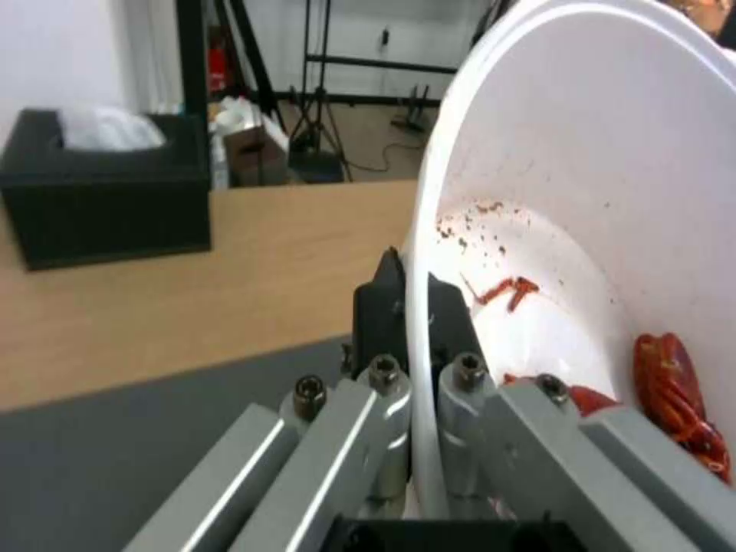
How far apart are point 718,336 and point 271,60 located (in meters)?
2.969

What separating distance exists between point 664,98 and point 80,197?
51.4cm

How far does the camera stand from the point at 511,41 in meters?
0.150

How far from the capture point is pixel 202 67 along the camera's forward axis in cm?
62.7

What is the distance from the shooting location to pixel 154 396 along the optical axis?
14.41 inches

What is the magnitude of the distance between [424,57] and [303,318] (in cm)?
310.0

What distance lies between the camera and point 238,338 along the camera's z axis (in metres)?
0.429

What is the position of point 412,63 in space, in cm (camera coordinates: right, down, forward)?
(37.7, -135.6, 313.3)

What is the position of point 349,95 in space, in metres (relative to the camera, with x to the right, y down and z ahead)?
(-0.142, -1.114, 3.032)

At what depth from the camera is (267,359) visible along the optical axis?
16.47 inches

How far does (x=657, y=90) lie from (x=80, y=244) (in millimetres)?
542

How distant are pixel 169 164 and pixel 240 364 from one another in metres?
0.203

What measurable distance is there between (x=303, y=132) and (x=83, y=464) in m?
2.227

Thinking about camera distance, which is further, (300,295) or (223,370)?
(300,295)

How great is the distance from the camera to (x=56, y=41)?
1.430ft

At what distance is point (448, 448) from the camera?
10.0 centimetres

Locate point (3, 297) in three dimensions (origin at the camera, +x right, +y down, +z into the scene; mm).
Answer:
(-396, 17, 400)

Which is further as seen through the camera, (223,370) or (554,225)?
(223,370)

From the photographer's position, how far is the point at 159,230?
0.460m

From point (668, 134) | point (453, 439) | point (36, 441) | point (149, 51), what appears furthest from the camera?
point (149, 51)

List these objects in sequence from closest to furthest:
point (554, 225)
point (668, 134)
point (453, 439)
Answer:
1. point (453, 439)
2. point (668, 134)
3. point (554, 225)

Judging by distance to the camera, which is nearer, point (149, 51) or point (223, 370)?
point (223, 370)

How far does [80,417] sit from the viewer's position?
0.339 meters
